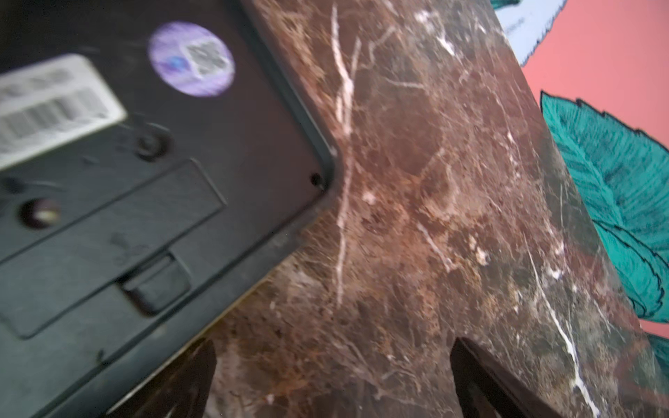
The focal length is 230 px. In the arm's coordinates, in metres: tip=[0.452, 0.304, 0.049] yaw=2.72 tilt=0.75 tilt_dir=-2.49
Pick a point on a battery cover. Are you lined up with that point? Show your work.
Battery cover: pixel (108, 246)
Where the gripper would land if lowered straight down: (309, 328)
Gap right in the image ~ -0.075 m
Gap up in the image ~ 0.037 m
Image right, in the arm's axes = (cos(yaw), sin(yaw)) = (cos(2.72), sin(2.72)) = (-0.912, 0.409)
Image up, in the arm's axes = (-sin(yaw), cos(yaw)) = (-0.409, -0.912)
Move = gap right * image right + gap up * image up = -0.075 * (-0.912, 0.409) + 0.037 * (-0.409, -0.912) = (0.053, -0.064) m
New position = tip + move = (0.452, 0.304) + (0.053, -0.064) = (0.505, 0.240) m
Length of the move = sqrt(0.053**2 + (-0.064)**2) = 0.083 m
Lined up (within 0.02 m)? 0.083 >= 0.02, so no
